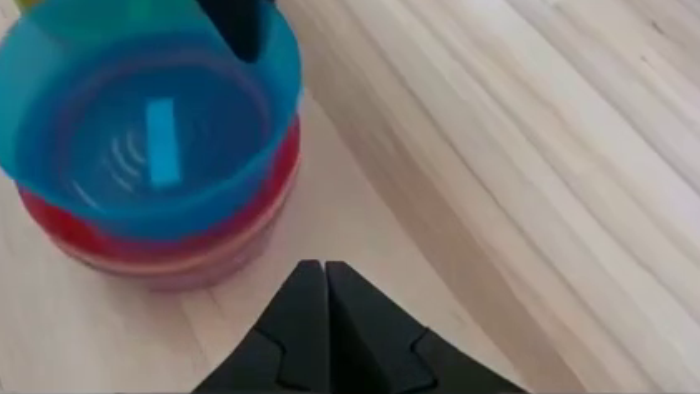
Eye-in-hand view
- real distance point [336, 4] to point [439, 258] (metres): 0.177
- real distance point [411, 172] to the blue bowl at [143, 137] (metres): 0.138
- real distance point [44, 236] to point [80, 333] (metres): 0.055
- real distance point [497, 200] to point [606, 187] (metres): 0.058
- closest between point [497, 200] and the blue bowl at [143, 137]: blue bowl at [143, 137]
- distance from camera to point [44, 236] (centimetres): 25.1
